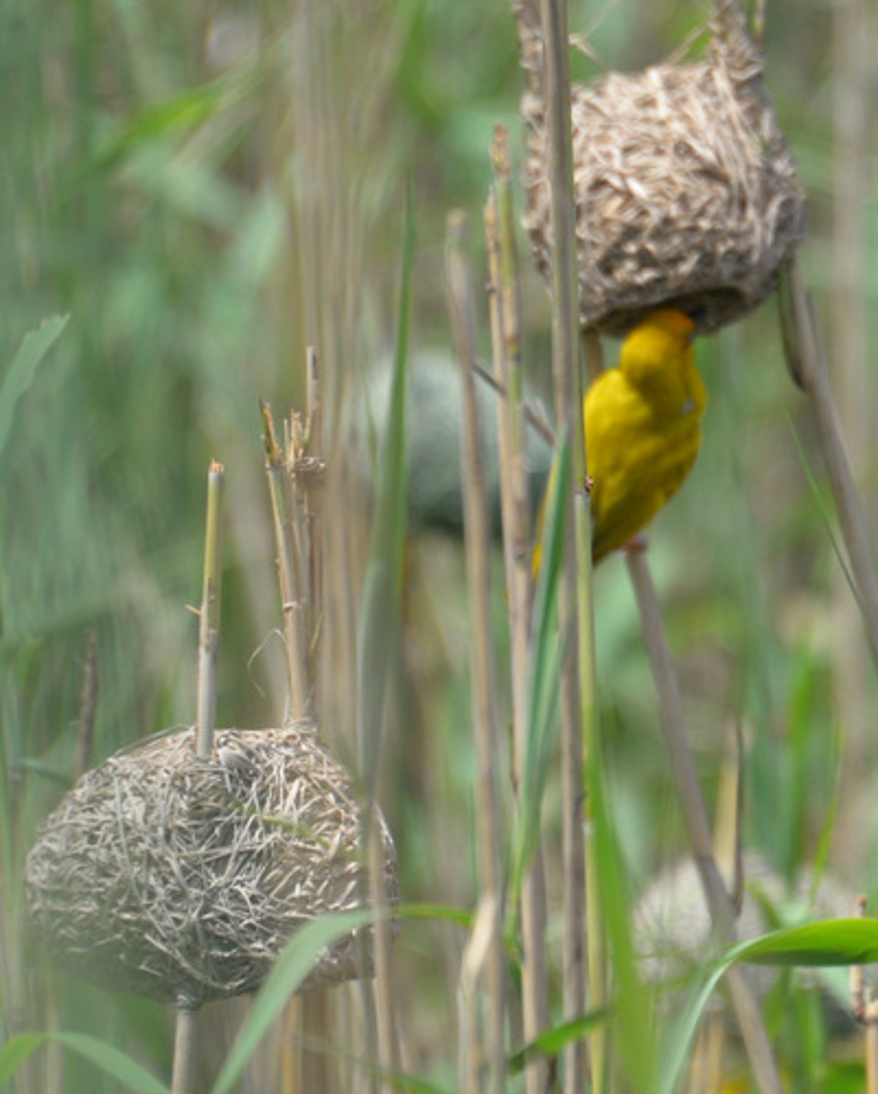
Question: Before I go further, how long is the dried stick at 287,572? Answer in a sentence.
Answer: It's 11.8 cm long.

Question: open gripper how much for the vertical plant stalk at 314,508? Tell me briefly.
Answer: Around 0.5 cm, I'd say.

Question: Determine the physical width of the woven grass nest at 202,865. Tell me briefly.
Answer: Looks like 13.3 cm.

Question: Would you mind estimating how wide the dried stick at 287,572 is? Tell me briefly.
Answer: Approximately 0.8 cm.

